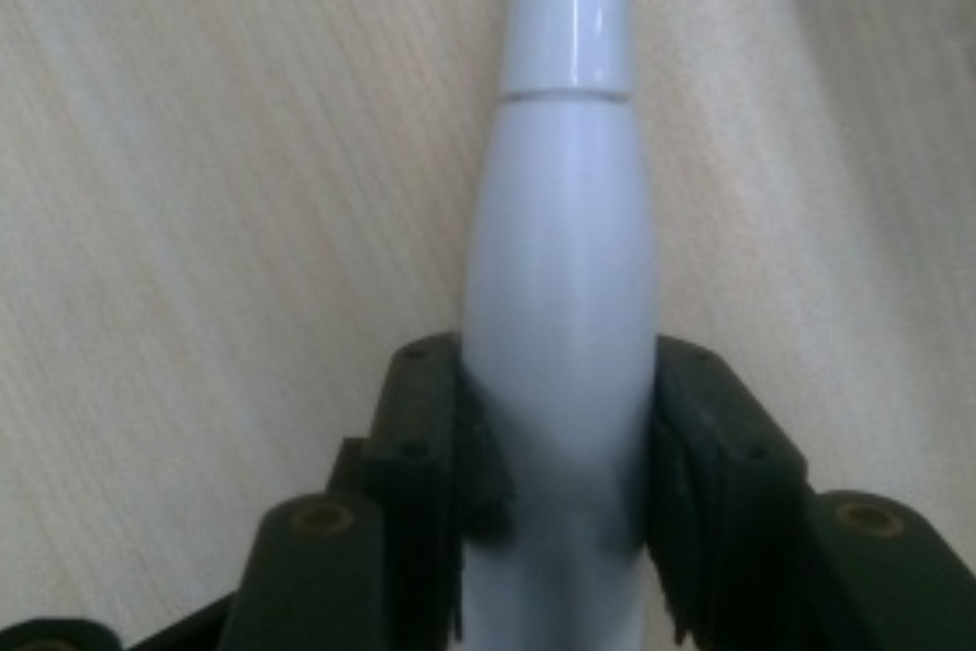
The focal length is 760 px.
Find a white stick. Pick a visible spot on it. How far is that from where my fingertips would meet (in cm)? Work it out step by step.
Where the fingertips would meet: at (537, 401), depth ~ 11.2 cm
White stick: at (561, 344), depth ~ 8.3 cm
Forward = object depth - fingertip depth = 8.3 - 11.2 = -2.9 cm
Right of the fingertips ~ 0.0 cm
Down from the fingertips ~ -0.8 cm
Straight-line distance = sqrt(forward**2 + right**2 + down**2) = sqrt((-2.9)**2 + 0.0**2 + (-0.8)**2) = 3.0 cm
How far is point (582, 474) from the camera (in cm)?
8.5
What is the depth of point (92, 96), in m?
0.106
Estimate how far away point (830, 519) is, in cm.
6.8
